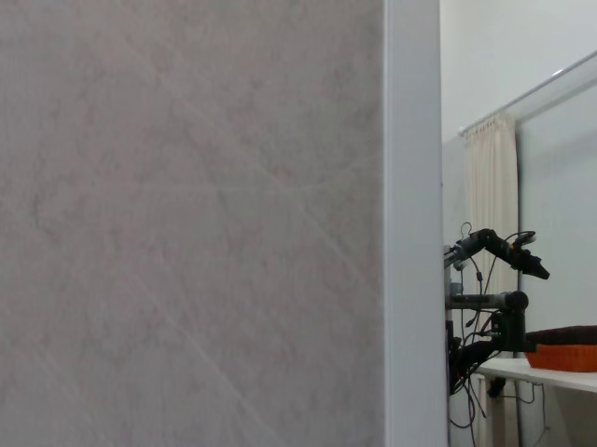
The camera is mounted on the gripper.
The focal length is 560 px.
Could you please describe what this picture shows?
A greyish marbled panel with a white edge fills most of the view, and to its right are a black robot arm with cables, a pale curtain, and a white table holding an orange container with a dark object on it.
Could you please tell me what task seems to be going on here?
No clear task is visible.
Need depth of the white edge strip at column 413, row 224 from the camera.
about 0.534 metres
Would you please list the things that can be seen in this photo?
A greyish marbled panel with a white edge, a black robot arm, cables, a cream curtain on a rod, a white table, an orange container and a long dark object.
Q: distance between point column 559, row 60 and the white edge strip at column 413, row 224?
about 3.686 metres
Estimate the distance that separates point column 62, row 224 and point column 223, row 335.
about 0.164 metres
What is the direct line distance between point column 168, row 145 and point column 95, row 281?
about 0.133 metres
